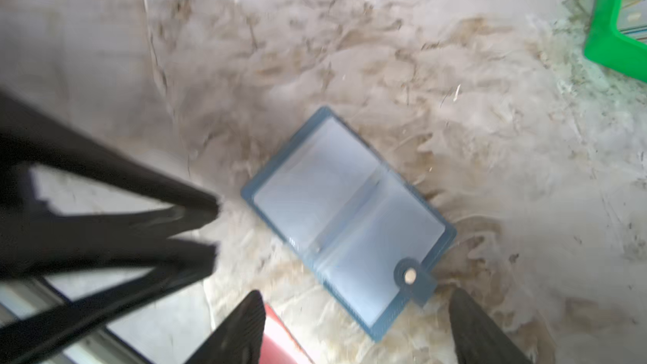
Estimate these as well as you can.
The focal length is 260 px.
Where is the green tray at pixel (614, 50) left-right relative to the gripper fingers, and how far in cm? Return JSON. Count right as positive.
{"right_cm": 23.8}
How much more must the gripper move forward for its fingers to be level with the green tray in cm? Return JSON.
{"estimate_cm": 19.8}
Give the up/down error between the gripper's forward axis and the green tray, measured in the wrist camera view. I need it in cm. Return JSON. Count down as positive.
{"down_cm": -6.2}
